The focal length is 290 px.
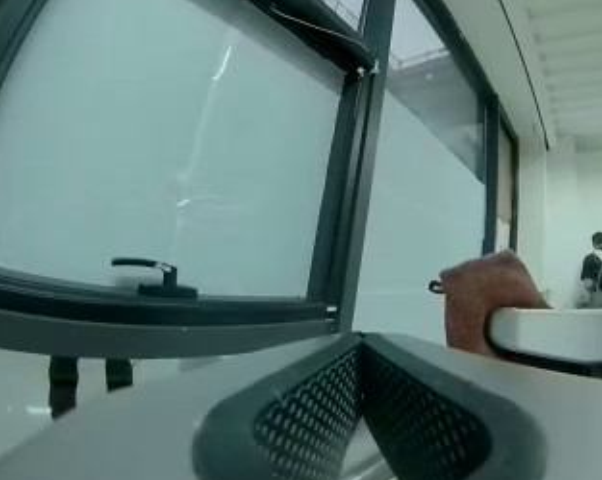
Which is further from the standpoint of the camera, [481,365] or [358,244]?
[358,244]

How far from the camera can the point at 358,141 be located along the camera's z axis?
83.0 cm

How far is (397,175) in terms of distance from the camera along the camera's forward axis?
3.672 ft

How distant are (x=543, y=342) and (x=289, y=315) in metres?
0.639

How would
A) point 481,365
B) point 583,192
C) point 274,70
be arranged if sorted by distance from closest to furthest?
point 481,365 < point 274,70 < point 583,192

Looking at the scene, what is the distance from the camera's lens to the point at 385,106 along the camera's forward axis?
3.424 ft

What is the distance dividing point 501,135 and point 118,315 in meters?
2.997

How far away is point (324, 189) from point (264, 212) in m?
0.219

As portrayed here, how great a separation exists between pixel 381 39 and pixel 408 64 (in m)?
0.377

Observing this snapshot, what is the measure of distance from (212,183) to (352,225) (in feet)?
1.312

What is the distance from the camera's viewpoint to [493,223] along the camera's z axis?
6.461ft

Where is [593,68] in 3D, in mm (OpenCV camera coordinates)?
(2312, -1348, 1334)

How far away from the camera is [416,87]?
1.199 meters

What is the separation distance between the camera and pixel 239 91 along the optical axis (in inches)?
26.29

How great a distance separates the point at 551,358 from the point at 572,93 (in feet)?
10.231

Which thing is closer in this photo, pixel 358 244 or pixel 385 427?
pixel 385 427

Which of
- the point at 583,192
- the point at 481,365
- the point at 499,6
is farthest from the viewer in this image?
the point at 583,192

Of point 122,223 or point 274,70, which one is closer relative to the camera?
point 122,223

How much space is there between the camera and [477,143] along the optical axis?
184.7cm

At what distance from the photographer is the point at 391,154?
1082 mm

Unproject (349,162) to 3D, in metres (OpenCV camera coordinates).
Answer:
(0.138, -0.229, 0.823)

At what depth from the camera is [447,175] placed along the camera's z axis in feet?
4.801

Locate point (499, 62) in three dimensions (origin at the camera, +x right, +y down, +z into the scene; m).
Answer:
(1.464, -1.340, 1.604)
